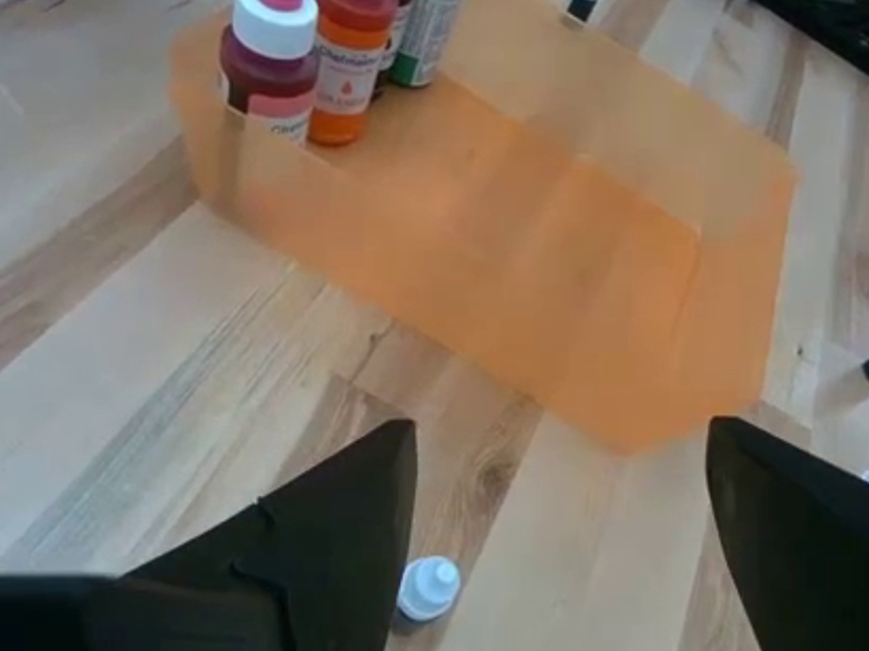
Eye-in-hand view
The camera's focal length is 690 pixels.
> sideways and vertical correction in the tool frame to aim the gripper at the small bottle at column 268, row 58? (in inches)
3.6 in to the left, then 2.5 in up.
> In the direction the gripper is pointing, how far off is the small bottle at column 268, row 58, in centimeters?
15.8 cm.
